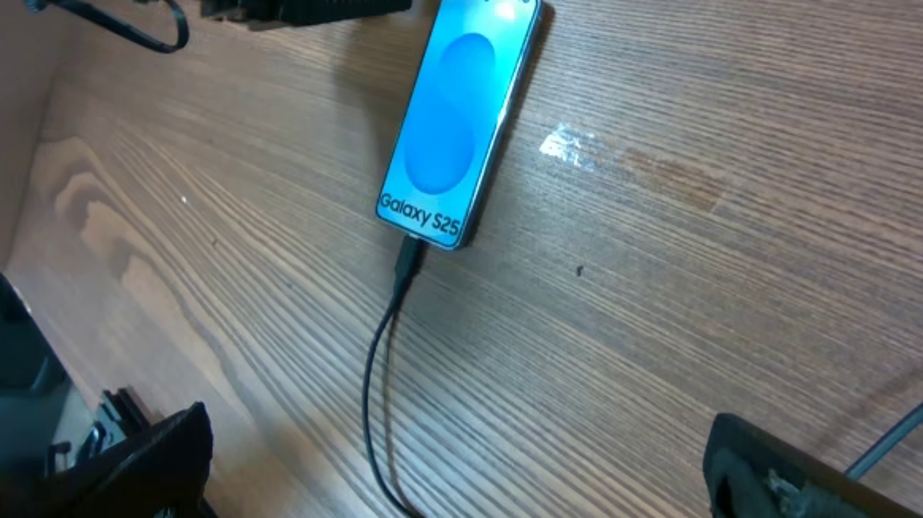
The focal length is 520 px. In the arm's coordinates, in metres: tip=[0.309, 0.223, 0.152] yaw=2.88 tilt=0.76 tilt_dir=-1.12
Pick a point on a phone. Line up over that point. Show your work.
Phone: at (479, 46)
Spot straight below the gripper: (648, 364)
Error right in the image ≈ -0.083 m
Error up in the image ≈ 0.171 m
Image right, in the arm's axes = (cos(yaw), sin(yaw)) = (cos(2.88), sin(2.88)) = (-0.966, 0.259)
Image up, in the arm's axes = (-sin(yaw), cos(yaw)) = (-0.259, -0.966)
Move = error right × image right + error up × image up = -0.083 × (-0.966, 0.259) + 0.171 × (-0.259, -0.966) = (0.036, -0.187) m
New position = tip + move = (0.309, 0.223) + (0.036, -0.187) = (0.345, 0.036) m
Length of the move = √(0.036² + (-0.187)²) = 0.190 m
Already lined up (within 0.02 m)? 0.190 ≥ 0.02, so no
